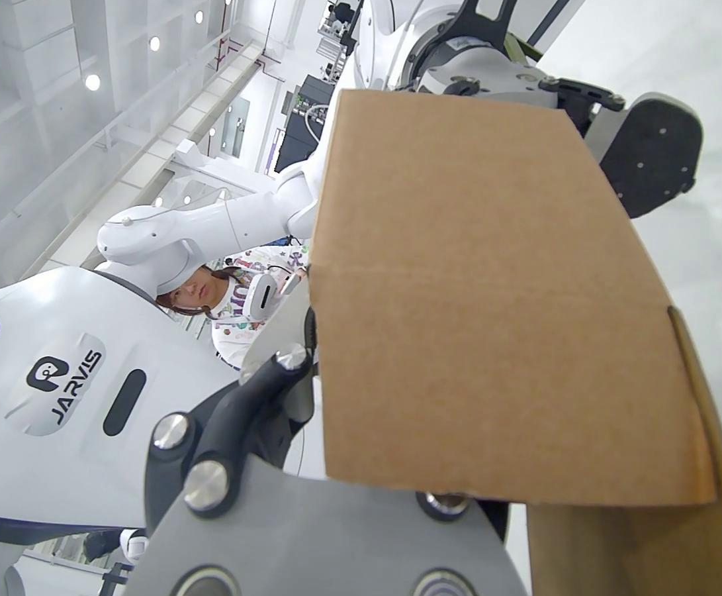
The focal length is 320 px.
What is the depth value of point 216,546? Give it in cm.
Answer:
5.1
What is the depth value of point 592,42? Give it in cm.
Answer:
35.0
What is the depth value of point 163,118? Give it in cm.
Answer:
511.0
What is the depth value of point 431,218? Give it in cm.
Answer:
7.5
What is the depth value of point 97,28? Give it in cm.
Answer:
334.1
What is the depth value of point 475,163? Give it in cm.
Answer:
8.8
